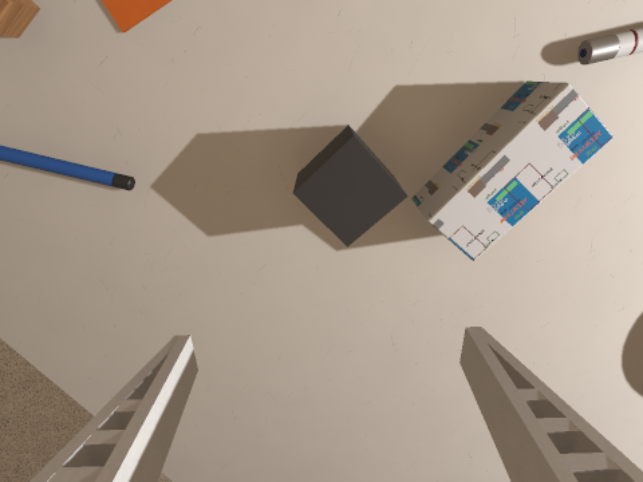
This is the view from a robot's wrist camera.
Tell me the distance from the viewpoint to the block at [348, 186]. No need to be exact.
Close to 0.22 m.
Find the depth of the box at [511, 165]. No need to be exact.
The depth is 0.22 m.
Distance, the pen at [47, 164] to the battery at [628, 42]? No need to be exact.
About 0.38 m apart.
Tell me the distance between the camera and the pen at [47, 164]. No need to be exact.
Maybe 0.26 m.
what is distance of the battery at [628, 42] to the camera
No need to be exact.
Estimated at 0.22 m.
What is the depth value of the spot at [23, 222]? No need to be exact.
About 0.28 m from the camera.
I need to know which is nearer the camera, the spot at [188, 164] or the spot at [277, 477].
Looks like the spot at [188, 164].
